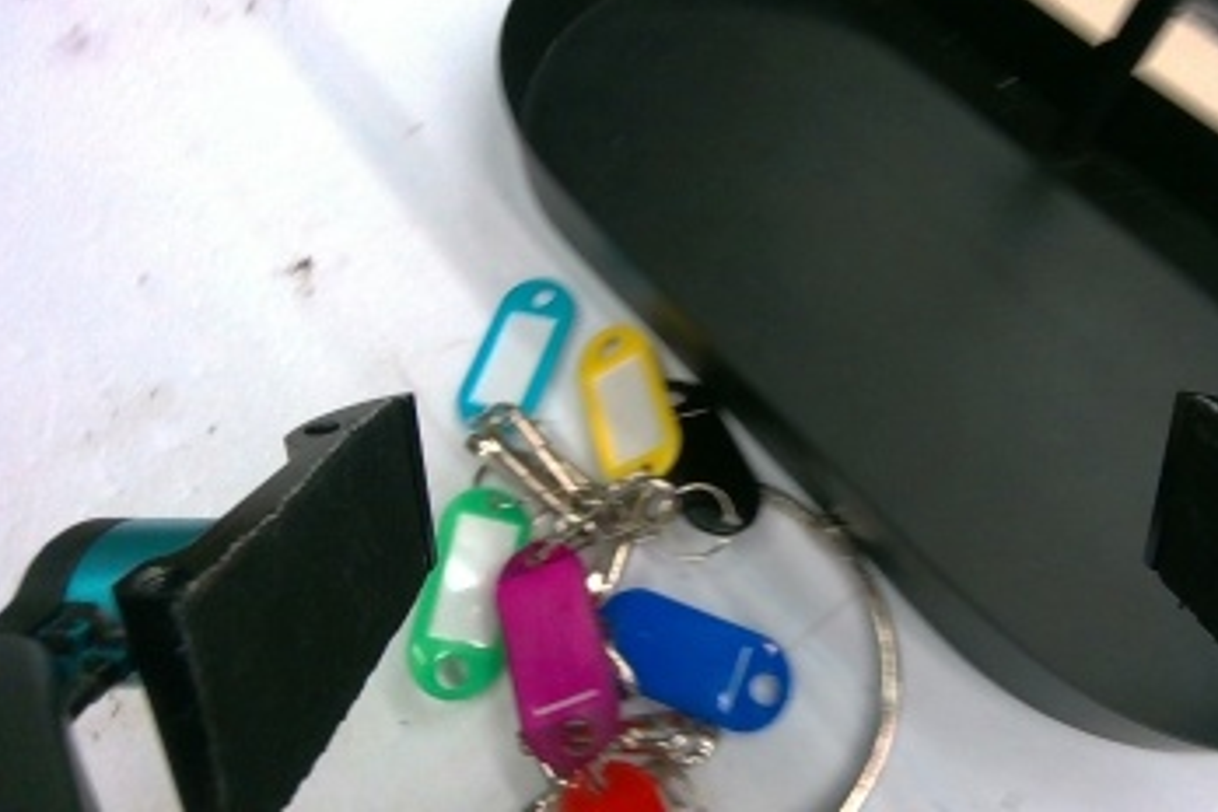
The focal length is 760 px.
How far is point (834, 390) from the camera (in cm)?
20.7
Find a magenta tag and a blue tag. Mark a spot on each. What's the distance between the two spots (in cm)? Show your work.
Magenta tag: at (544, 603), depth ≈ 16.7 cm
Blue tag: at (708, 666), depth ≈ 17.0 cm
Offset across the image ≈ 3.9 cm
Depth offset = 17.0 − 16.7 = 0.3 cm
Distance = √(offset across the image² + depth offset²) = √(3.9² + 0.3²) = 3.9 cm
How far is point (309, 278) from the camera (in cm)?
21.7
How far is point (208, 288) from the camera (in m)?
0.214
